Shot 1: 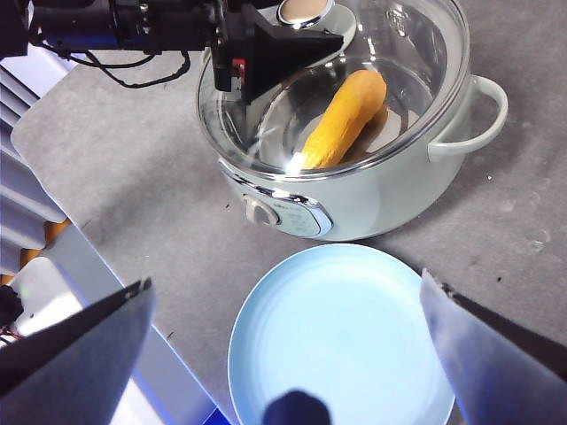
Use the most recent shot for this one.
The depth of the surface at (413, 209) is 358 mm.
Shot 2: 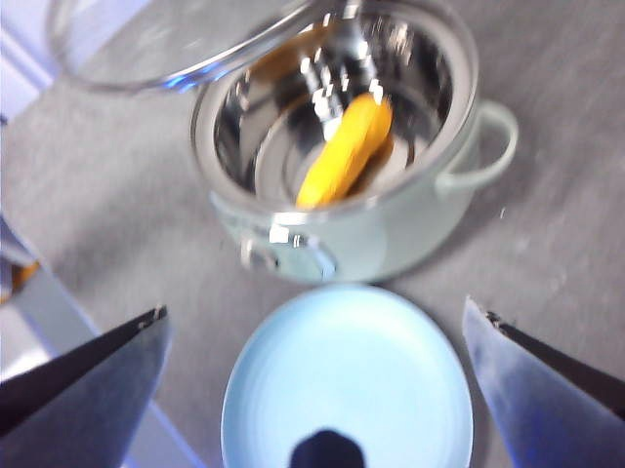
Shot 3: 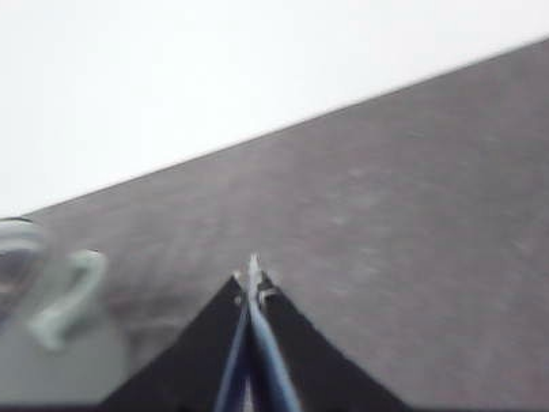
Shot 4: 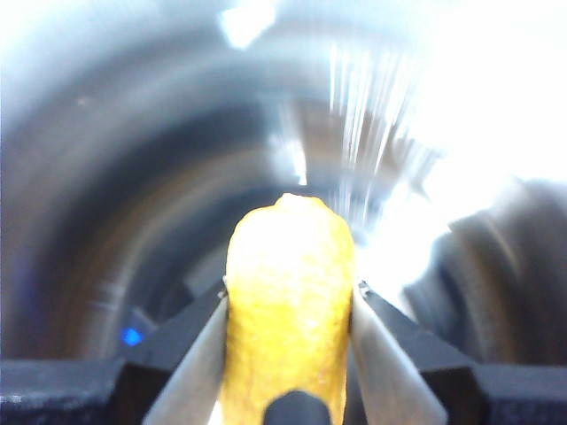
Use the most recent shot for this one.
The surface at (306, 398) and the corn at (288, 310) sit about 22 mm from each other.
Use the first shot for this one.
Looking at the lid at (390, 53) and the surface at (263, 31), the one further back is the lid at (390, 53).
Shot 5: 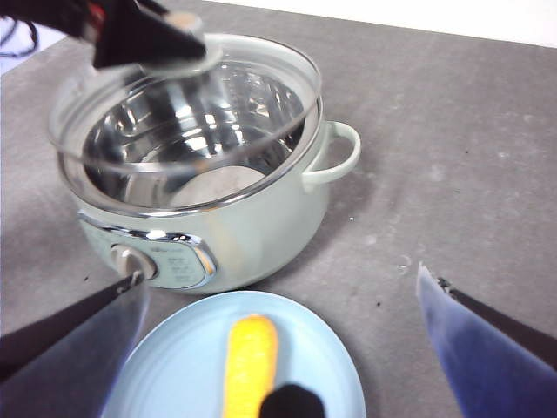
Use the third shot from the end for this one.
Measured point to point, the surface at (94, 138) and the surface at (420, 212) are 516 mm apart.
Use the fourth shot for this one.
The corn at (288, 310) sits 106 mm from the camera.
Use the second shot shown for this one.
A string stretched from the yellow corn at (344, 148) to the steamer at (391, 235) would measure 99 mm.
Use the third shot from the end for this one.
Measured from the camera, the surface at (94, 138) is 856 mm away.
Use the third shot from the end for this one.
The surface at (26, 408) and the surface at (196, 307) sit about 478 mm from each other.
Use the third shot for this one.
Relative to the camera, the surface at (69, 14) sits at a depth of 766 mm.
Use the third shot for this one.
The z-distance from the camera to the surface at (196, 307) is 529 mm.
